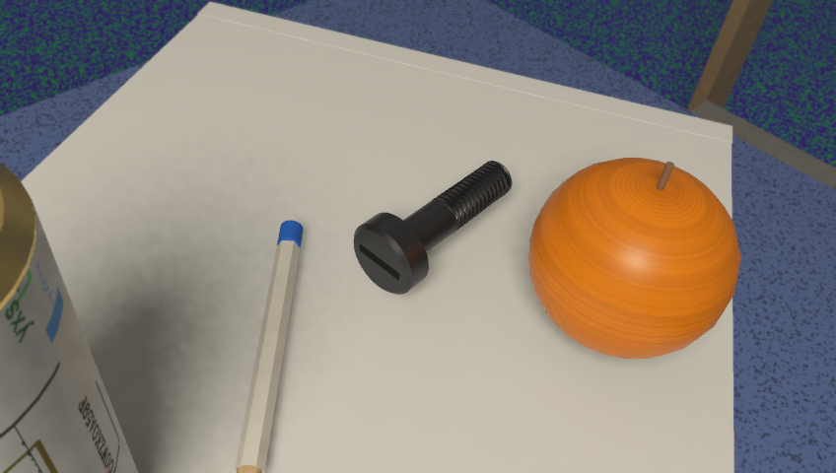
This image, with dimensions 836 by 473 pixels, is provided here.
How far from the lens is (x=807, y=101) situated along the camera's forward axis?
2.40 m

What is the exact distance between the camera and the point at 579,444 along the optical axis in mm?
245

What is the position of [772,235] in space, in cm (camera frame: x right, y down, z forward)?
(38.3, -0.2, 80.2)

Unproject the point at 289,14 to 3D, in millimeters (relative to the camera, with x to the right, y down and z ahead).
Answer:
(-180, -311, 1036)

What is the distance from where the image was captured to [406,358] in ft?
0.86

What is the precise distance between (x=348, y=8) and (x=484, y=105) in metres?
0.75

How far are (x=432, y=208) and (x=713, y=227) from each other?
0.10 meters

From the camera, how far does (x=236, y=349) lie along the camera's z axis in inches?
10.23

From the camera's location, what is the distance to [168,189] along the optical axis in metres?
0.31

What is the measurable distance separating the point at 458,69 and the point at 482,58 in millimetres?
625

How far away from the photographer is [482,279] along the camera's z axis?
29.3 cm

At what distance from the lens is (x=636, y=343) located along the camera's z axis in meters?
0.24

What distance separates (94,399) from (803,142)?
244.1cm

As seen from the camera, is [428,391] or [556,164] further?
[556,164]

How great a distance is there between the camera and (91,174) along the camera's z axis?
0.32m

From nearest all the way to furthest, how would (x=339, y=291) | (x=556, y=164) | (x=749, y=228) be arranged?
(x=339, y=291), (x=556, y=164), (x=749, y=228)

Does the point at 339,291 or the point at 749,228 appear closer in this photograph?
the point at 339,291
